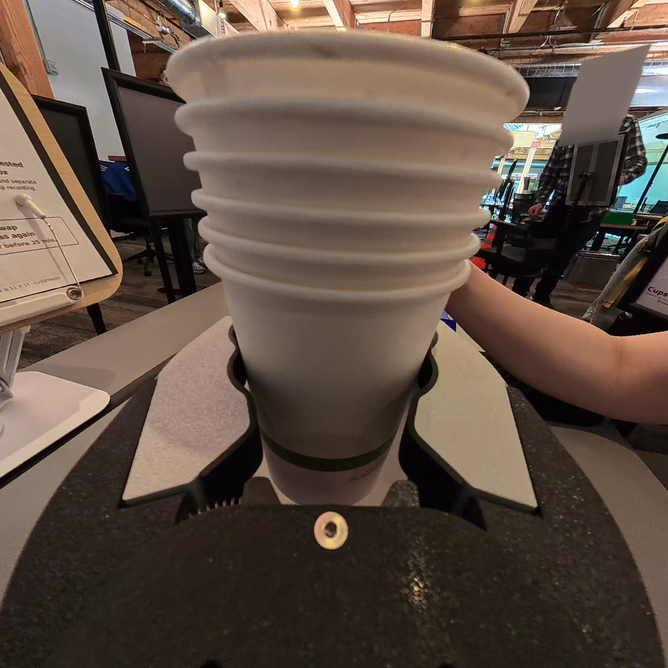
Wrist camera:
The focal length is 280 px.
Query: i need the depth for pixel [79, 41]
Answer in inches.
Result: approximately 143.9 inches
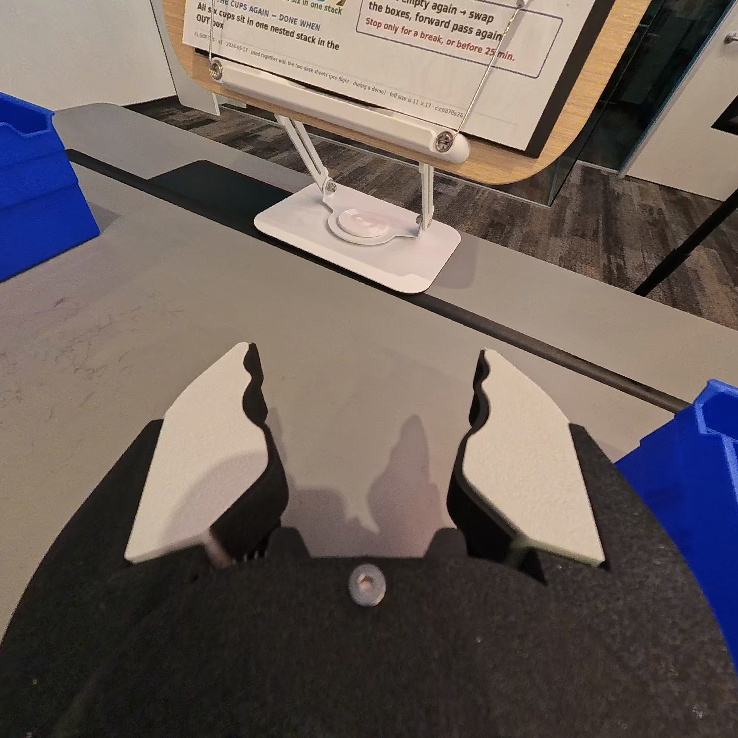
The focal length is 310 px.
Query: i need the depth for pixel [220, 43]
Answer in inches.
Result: approximately 9.5 inches
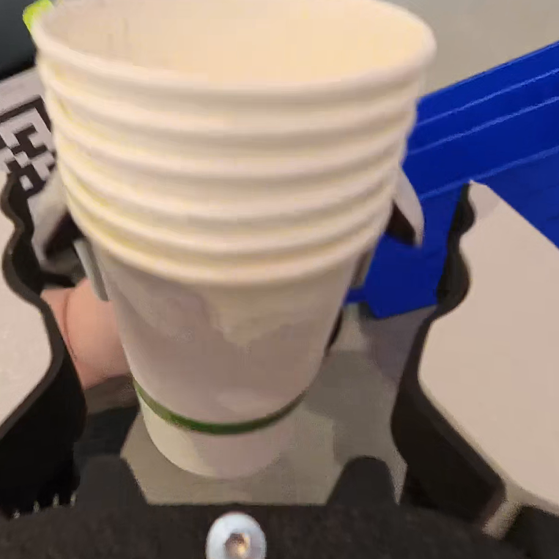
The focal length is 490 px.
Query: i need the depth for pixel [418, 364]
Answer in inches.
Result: approximately 3.0 inches
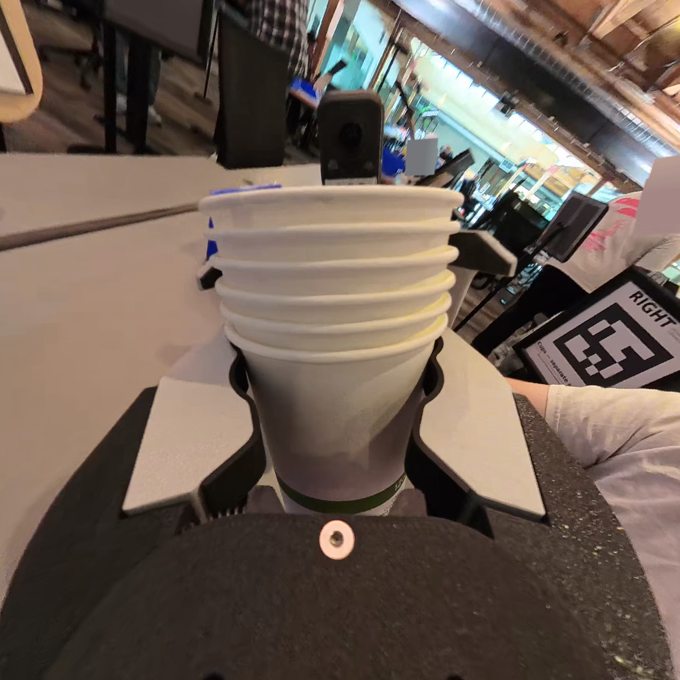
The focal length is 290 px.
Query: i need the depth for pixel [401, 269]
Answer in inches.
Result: approximately 3.0 inches
